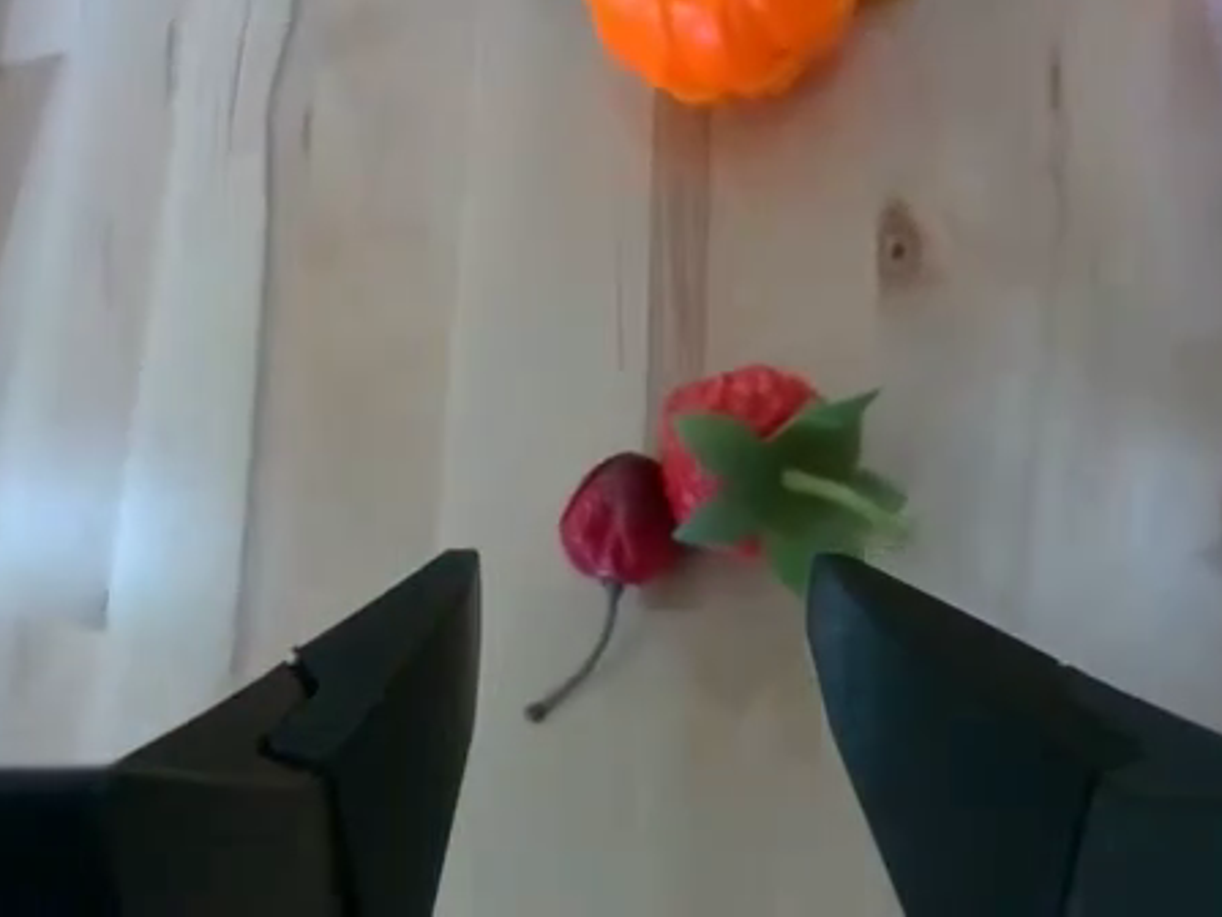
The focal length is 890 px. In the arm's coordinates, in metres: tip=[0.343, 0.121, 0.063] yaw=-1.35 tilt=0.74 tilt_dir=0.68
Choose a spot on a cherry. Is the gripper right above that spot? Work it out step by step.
Cherry: pixel (612, 519)
Where the gripper would land: (740, 625)
Error right in the picture ≈ -0.018 m
Error up in the picture ≈ 0.017 m
Picture right, in the arm's axes = (cos(yaw), sin(yaw)) = (cos(-1.35), sin(-1.35)) = (0.219, -0.976)
Picture up, in the arm's axes = (-sin(yaw), cos(yaw)) = (0.976, 0.219)
Move = error right * picture right + error up * picture up = -0.018 * (0.219, -0.976) + 0.017 * (0.976, 0.219) = (0.013, 0.021) m
Goal = tip + move = (0.343, 0.121) + (0.013, 0.021) = (0.356, 0.142) m
Length of the move = sqrt(0.013^2 + 0.021^2) = 0.025 m
Lined up (within 0.02 m)? 0.025 >= 0.02, so no
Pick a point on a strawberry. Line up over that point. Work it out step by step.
Strawberry: pixel (756, 454)
Where the gripper would land: (740, 625)
Error right in the picture ≈ 0.010 m
Error up in the picture ≈ 0.023 m
Picture right, in the arm's axes = (cos(yaw), sin(yaw)) = (cos(-1.35), sin(-1.35)) = (0.219, -0.976)
Picture up, in the arm's axes = (-sin(yaw), cos(yaw)) = (0.976, 0.219)
Move = error right * picture right + error up * picture up = 0.010 * (0.219, -0.976) + 0.023 * (0.976, 0.219) = (0.025, -0.005) m
Goal = tip + move = (0.343, 0.121) + (0.025, -0.005) = (0.368, 0.116) m
Length of the move = sqrt(0.025^2 + (-0.005)^2) = 0.025 m
Lined up before the move (within 0.02 m)? 0.025 >= 0.02, so no
